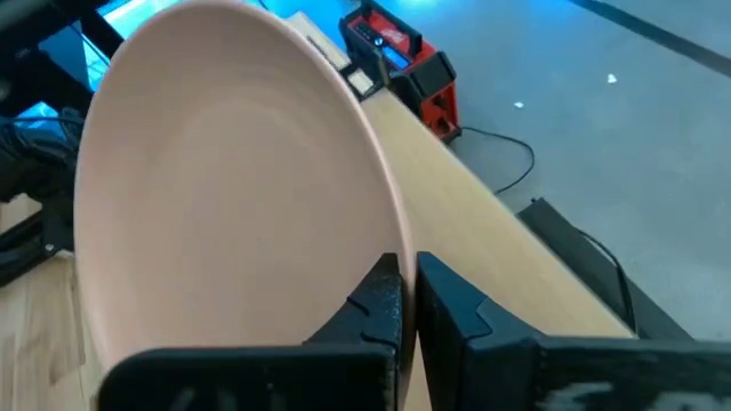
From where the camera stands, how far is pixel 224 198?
0.178 m

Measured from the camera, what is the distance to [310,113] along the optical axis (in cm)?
14.2

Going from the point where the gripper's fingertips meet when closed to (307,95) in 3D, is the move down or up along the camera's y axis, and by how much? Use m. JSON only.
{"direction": "up", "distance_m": 0.060}

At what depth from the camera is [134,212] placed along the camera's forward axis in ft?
0.639

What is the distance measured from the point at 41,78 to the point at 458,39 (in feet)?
5.201

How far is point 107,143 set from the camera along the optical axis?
0.588 ft

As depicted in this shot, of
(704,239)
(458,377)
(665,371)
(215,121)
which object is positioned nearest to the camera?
(665,371)

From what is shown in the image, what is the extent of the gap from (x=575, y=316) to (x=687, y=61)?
5.647 feet

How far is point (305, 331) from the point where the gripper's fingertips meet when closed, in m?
0.066

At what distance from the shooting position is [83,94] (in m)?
0.717

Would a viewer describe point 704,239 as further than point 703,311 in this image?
Yes

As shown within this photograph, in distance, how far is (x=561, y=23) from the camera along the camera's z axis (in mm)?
1630

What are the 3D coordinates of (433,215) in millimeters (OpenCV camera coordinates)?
(35, 5, 212)

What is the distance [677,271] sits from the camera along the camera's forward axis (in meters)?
1.052

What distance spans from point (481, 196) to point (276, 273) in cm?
11.8

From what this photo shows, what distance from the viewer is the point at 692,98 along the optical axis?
4.236 ft

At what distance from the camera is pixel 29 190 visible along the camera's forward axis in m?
0.435

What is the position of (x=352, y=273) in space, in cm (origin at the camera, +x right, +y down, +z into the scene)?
(-0.7, 2.4, 13.6)

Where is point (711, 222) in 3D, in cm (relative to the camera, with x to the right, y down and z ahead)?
(100.5, 4.6, 109.1)

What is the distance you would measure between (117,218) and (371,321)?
0.185 metres

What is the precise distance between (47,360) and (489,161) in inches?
51.38

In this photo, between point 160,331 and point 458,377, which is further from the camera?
point 160,331

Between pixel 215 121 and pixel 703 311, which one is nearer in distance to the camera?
pixel 215 121

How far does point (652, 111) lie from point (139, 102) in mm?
1611

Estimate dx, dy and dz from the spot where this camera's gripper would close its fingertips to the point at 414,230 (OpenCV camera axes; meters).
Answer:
(0.013, -0.005, 0.102)

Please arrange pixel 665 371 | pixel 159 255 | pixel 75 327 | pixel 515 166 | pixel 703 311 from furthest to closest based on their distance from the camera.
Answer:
1. pixel 515 166
2. pixel 703 311
3. pixel 75 327
4. pixel 159 255
5. pixel 665 371

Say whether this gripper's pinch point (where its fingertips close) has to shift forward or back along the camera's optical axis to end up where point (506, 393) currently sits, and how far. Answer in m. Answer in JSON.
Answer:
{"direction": "back", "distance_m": 0.061}
